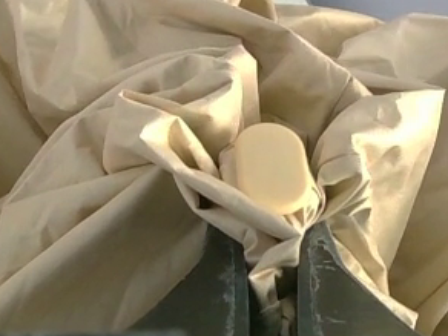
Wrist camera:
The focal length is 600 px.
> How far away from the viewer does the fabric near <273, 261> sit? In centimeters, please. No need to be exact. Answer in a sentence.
The camera sees the fabric near <273, 261> at a depth of 11 centimeters.
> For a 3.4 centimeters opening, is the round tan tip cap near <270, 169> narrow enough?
yes
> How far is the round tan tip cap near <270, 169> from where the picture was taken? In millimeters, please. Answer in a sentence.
The camera is separated from the round tan tip cap near <270, 169> by 120 millimeters.
